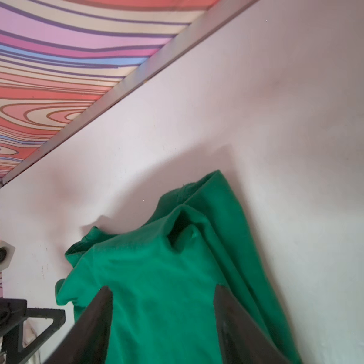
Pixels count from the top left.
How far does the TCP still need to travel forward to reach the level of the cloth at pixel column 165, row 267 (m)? I'd say 0.049 m.
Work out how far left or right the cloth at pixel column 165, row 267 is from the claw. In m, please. That's 0.005 m to the right.
